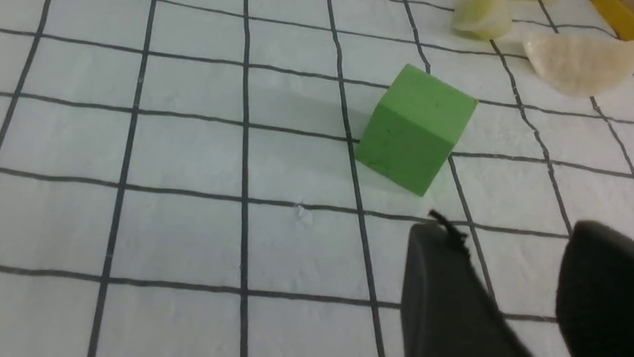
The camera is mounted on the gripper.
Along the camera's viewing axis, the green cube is 26.1 cm out.
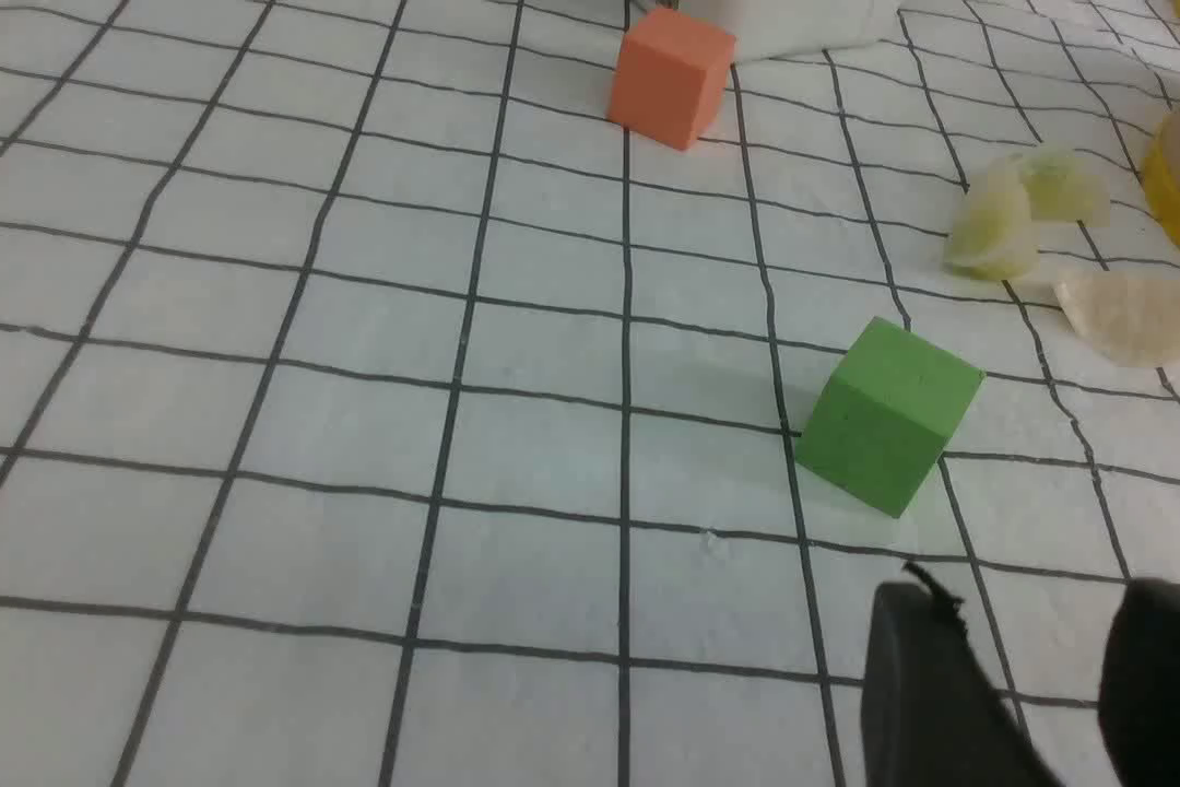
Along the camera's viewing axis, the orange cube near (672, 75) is 37.2 cm out.
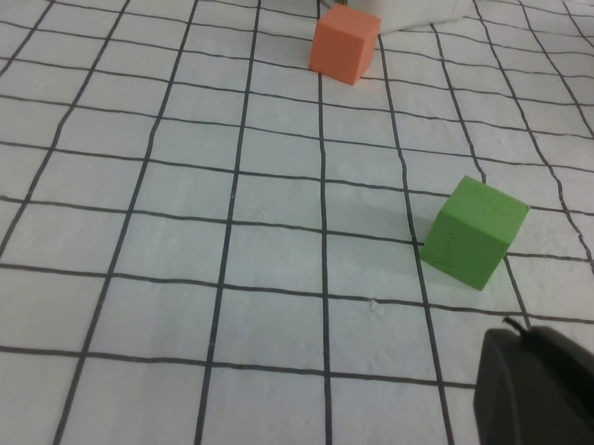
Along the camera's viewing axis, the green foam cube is 25.6 cm out.
